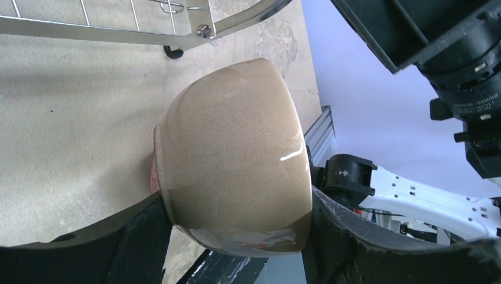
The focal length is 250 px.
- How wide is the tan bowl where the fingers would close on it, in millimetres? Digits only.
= 63
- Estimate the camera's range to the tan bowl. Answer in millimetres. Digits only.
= 101
